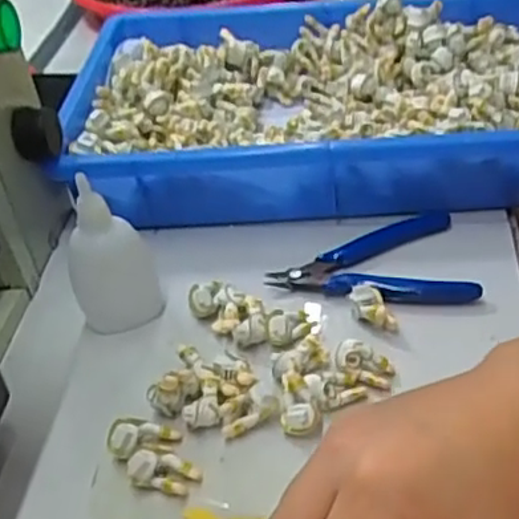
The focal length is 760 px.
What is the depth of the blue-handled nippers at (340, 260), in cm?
46.4
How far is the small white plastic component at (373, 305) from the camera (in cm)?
43.2
